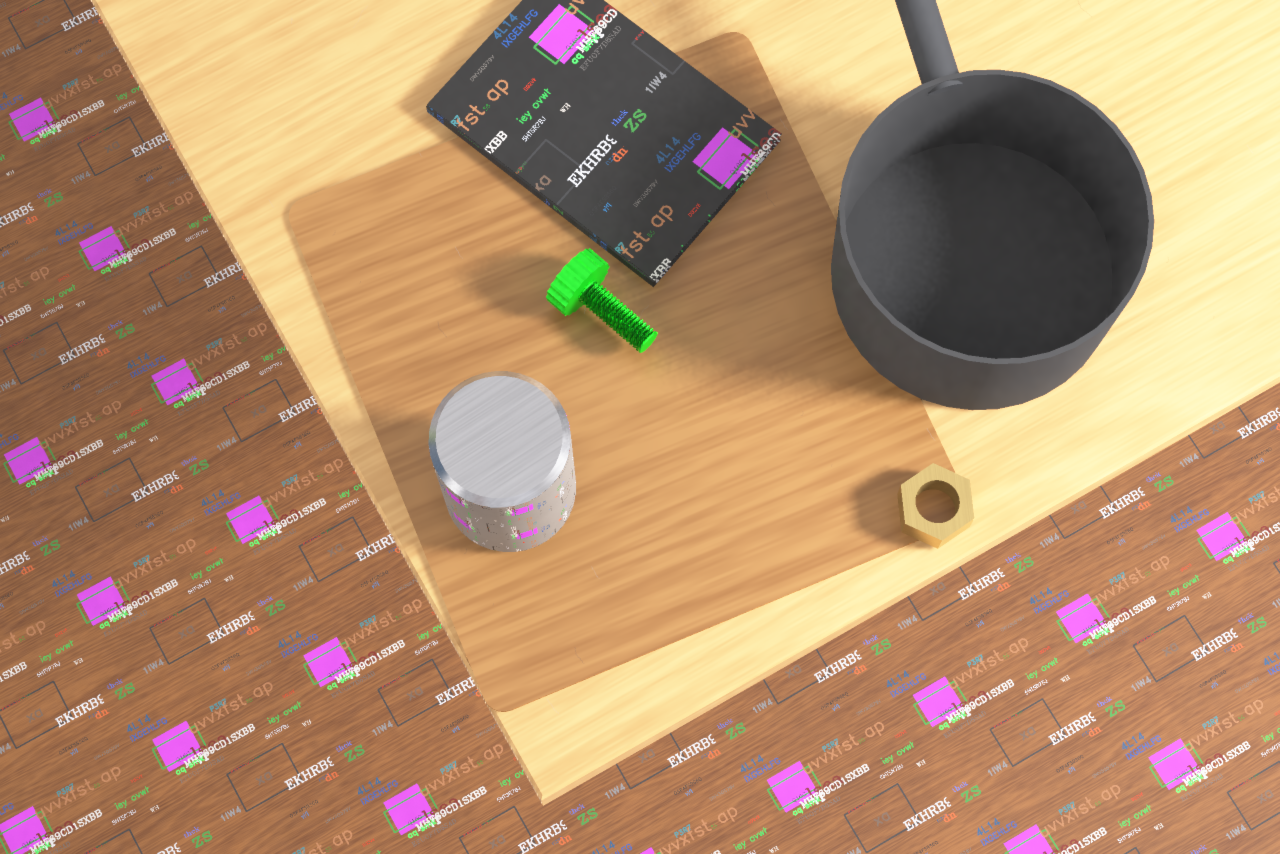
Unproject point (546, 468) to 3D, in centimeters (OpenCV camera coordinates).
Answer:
(-4.8, 2.1, 124.3)

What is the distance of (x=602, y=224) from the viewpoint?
1.39 meters

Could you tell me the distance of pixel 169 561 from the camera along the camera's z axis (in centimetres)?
219.2

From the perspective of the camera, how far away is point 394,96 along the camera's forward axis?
1423 mm

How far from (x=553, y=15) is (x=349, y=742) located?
0.92 metres

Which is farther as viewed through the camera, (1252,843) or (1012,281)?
(1252,843)

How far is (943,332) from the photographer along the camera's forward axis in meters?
1.38

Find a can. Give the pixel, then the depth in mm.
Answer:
[504,460], 1244 mm

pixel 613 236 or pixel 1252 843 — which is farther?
pixel 1252 843

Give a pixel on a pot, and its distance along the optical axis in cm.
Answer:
(986,230), 139.2 cm

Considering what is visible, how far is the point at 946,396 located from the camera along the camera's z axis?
53.05 inches

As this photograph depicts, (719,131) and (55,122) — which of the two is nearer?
(719,131)

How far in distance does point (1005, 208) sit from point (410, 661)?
940mm

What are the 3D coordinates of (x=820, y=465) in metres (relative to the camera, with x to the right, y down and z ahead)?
(0.102, 0.022, 1.357)

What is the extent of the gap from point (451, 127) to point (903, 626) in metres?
0.91

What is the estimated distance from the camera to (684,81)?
1.41 m

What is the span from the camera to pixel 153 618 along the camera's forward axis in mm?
2178

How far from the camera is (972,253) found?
1.39 m

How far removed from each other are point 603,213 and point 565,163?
38 millimetres
